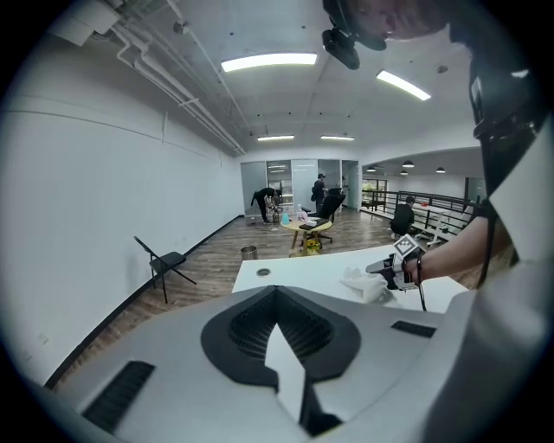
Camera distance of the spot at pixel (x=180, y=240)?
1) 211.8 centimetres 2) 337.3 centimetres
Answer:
1
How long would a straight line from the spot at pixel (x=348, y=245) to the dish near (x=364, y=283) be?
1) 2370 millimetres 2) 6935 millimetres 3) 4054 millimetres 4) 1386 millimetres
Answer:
1
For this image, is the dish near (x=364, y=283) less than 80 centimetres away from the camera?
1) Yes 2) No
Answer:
1
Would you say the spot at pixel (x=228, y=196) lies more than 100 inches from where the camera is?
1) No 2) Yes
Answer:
2
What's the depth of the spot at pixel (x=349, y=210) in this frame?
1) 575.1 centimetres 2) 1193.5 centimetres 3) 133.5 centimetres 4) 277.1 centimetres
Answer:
1
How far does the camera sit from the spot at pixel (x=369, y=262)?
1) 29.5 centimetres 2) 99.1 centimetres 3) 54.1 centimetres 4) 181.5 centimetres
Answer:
3
